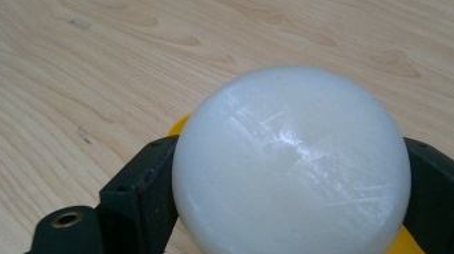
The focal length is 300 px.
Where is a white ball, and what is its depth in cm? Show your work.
Pixel: (290, 165)
Opposite edges: (192, 117), (392, 237)
Span in pixels = sqrt((392 - 192)**2 + (237 - 117)**2) = 233 px
Physical span ~ 5.9 cm
Distance = focal length * physical span / span in pixels = 300 * 5.9 / 233 = 7.6 cm
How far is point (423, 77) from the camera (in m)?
0.221
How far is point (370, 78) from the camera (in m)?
0.223
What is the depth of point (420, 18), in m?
0.251
